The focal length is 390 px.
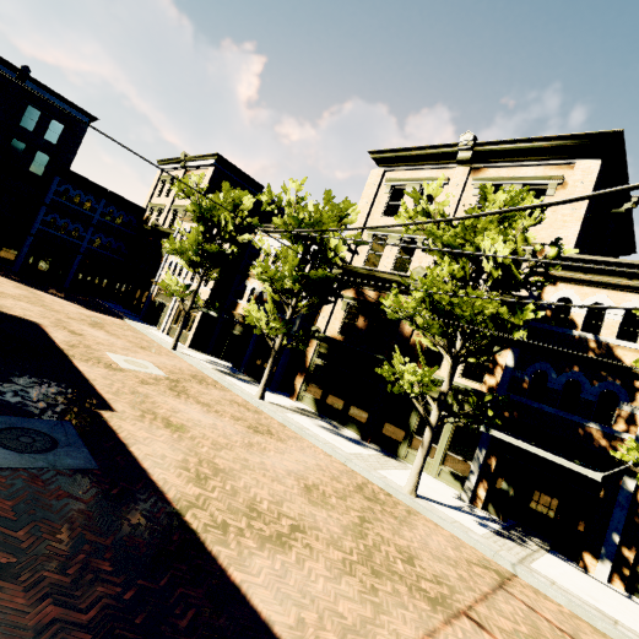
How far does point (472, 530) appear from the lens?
12.0 m

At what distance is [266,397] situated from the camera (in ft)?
63.9

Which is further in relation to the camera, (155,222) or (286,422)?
(155,222)

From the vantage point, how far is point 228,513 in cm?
750

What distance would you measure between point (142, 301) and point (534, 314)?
3054cm

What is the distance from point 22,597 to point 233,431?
8537mm

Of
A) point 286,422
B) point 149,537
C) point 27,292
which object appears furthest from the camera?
point 27,292

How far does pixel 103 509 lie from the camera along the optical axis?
6030mm

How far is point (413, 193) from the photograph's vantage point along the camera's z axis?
43.0 ft

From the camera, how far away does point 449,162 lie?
20.0 meters

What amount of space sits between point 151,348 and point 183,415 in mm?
10365

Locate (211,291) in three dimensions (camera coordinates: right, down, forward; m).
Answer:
(-7.38, -1.96, 26.09)

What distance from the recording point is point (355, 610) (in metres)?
6.28

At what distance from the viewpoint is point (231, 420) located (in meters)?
13.7

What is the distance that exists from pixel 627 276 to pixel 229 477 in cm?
1423

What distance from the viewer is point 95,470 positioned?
23.0ft

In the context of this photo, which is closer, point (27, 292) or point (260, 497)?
point (260, 497)

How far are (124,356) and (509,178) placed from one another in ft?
61.6

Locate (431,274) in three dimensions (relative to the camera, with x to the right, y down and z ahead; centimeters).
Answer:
(342, -144, 1237)

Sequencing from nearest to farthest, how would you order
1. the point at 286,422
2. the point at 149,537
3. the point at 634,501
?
1. the point at 149,537
2. the point at 634,501
3. the point at 286,422

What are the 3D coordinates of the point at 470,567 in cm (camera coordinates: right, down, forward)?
(347, 573, 971)

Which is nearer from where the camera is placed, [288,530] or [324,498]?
[288,530]

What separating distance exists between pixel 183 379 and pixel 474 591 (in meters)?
12.7
